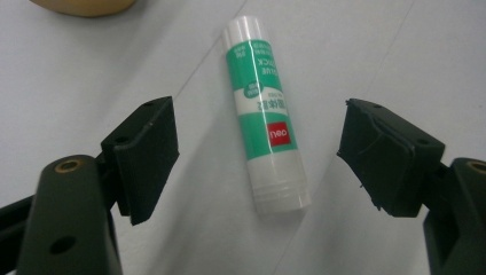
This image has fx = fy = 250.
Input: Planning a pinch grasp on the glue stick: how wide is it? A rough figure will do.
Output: 0.02 meters, roughly.
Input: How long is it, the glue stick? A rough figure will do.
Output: Best guess, 0.10 meters.
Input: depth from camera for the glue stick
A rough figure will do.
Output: The depth is 0.11 meters.
